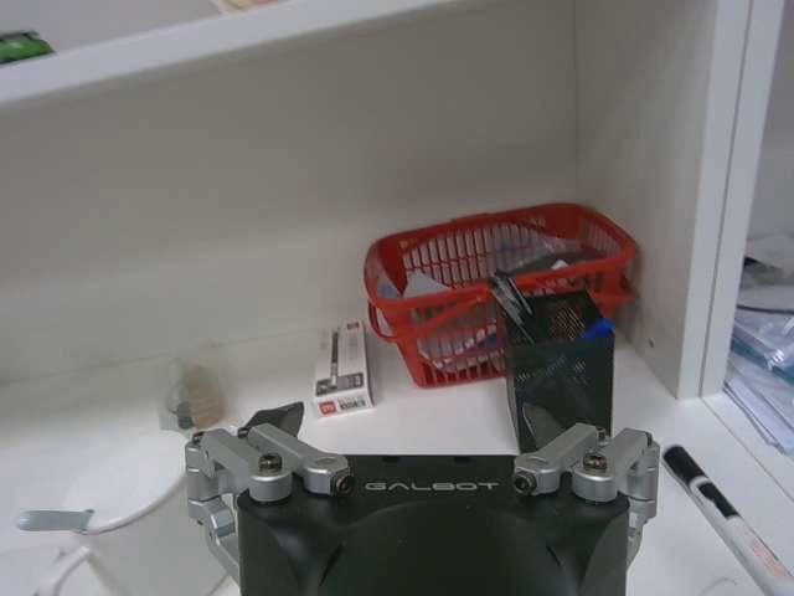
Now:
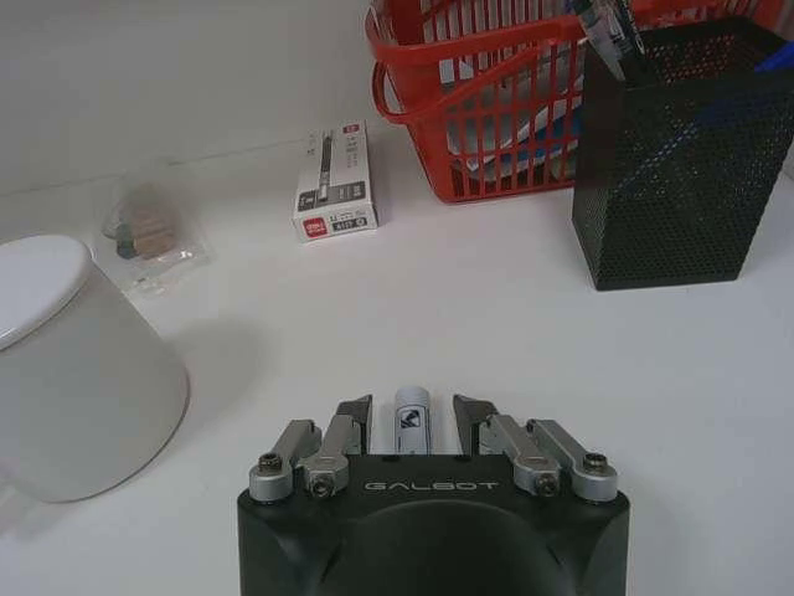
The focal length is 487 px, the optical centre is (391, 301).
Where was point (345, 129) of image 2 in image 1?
[348, 326]
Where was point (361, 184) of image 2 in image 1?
[361, 375]
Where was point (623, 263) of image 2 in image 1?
[534, 439]
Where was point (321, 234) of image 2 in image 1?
[332, 412]
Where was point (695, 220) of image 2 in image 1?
[572, 412]
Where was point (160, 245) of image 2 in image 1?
[212, 420]
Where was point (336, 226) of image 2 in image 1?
[343, 406]
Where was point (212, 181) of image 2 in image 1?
[247, 364]
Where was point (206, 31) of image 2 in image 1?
[251, 261]
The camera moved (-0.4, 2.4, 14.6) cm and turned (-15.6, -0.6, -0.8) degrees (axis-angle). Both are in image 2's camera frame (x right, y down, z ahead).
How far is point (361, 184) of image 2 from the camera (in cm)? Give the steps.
Match in image 1: (361, 375)
Lens distortion: small
Without the rotation = (361, 375) rotated by (15.6, 0.6, 0.8) degrees = (366, 241)
Disparity in y = 241 − 184 = 57 px
Pixels from centre = 241 − 301 = -60 px
Depth = (focal length × move down − pixels from centre × move ahead) / disparity = (487 × 2.4 − (-60) × 14.6) / 57 = (1168.8 − (-876)) / 57 = 2044.8 / 57 = 35.9 cm
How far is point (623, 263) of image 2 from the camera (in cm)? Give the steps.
Match in image 1: (534, 439)
Lens distortion: small
Without the rotation = (534, 439) rotated by (15.6, 0.6, 0.8) degrees = (533, 305)
Disparity in x = 533 − 623 = -90 px
Pixels from centre = 533 − 391 = 142 px
Depth = (focal length × move right − pixels from centre × move ahead) / disparity = (487 × (-0.4) − 142 × 14.6) / (-90) = (-194.8 − 2073.2) / (-90) = -2268 / (-90) = 25.2 cm
